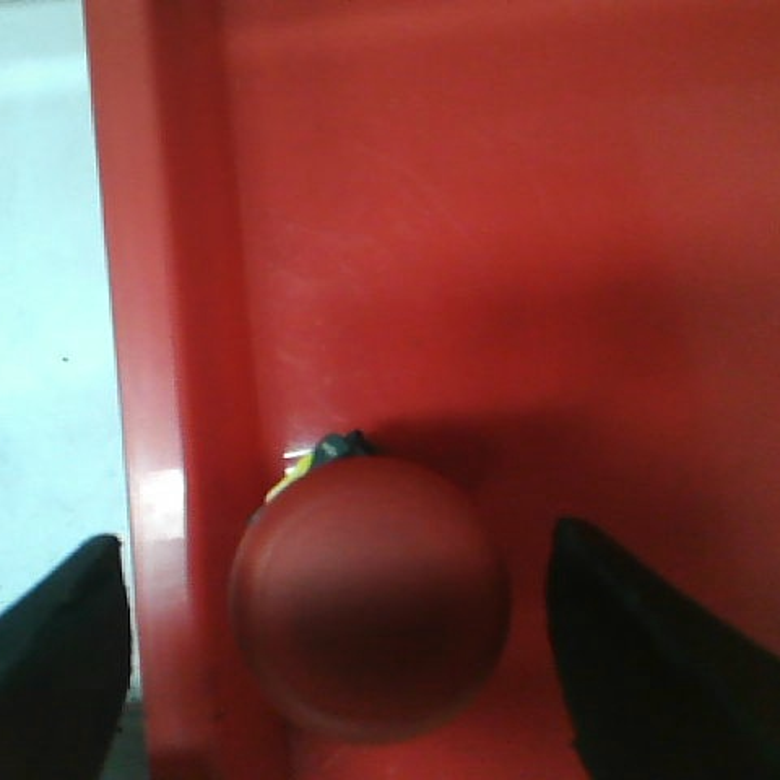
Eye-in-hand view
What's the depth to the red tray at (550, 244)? about 18 cm
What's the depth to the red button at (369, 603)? about 11 cm
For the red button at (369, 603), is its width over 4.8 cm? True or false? false
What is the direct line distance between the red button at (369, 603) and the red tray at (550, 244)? about 11 cm
